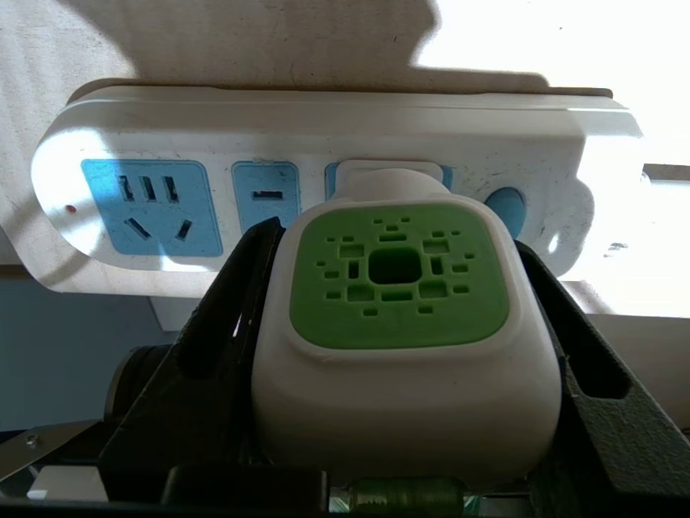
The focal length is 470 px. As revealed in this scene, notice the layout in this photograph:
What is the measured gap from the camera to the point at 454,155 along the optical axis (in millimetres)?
121

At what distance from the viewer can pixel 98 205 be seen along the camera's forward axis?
0.426ft

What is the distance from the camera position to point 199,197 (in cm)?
12.6

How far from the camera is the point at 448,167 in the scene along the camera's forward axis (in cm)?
12.3

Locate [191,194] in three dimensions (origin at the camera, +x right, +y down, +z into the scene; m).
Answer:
(-0.041, -0.017, 0.126)

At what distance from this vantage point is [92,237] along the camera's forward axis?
0.451 ft

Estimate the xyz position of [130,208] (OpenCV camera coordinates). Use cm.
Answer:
(-5.9, -1.4, 13.0)

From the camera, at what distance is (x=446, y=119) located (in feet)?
0.396

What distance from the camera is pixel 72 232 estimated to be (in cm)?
13.7

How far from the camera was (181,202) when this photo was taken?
0.418 feet

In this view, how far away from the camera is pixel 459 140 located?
11.9 centimetres

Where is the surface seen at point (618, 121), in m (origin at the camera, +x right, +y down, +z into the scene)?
(0.070, -0.035, 0.121)
